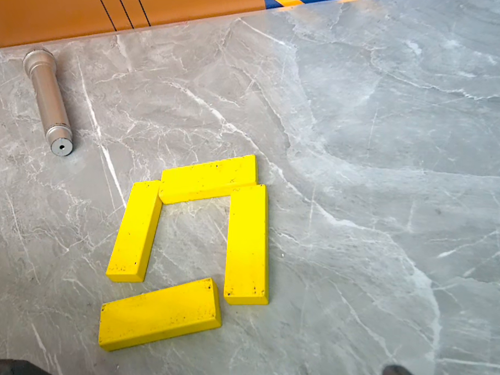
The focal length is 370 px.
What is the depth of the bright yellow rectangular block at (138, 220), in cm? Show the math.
Real size ≈ 9.1 cm
Endpoints: (123, 281), (148, 181)
Apparent size = √((148 − 123)² + (281 − 181)²) = 103 px
Distance from the camera = focal length × real size / apparent size = 370 × 9.1 / 103 = 32.7 cm
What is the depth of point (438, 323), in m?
0.221
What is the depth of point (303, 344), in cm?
23.9
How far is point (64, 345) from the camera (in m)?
0.298
